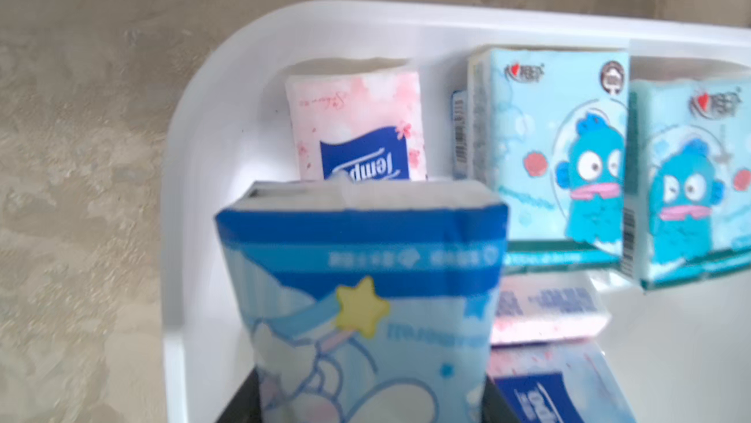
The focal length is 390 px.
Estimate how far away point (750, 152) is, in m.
0.143
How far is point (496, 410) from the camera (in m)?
0.077
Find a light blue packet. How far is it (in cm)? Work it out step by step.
Location: (366, 268)
Edges: (254, 351), (489, 347)
Size in the image = √((489 − 254)² + (351 − 347)²) = 235 px
Real size ≈ 4.1 cm
Depth = focal length × real size / size in the image = 390 × 4.1 / 235 = 6.8 cm
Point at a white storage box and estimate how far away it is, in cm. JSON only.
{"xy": [717, 350], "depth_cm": 19.5}
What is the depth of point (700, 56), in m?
0.139
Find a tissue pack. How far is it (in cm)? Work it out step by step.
Location: (544, 133)
Edges: (465, 159), (624, 163)
Size in the image = √((624 − 465)² + (163 − 159)²) = 159 px
Real size ≈ 5.4 cm
Depth = focal length × real size / size in the image = 390 × 5.4 / 159 = 13.2 cm
